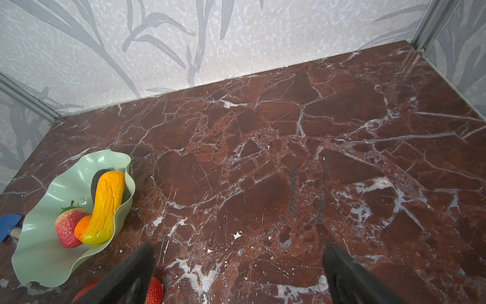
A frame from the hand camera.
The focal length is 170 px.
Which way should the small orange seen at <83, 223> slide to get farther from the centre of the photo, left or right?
Left.
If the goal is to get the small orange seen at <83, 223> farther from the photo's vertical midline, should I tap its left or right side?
Right.
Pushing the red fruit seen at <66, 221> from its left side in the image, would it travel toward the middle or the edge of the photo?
The middle.
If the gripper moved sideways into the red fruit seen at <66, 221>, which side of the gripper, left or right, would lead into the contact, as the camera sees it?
Left.
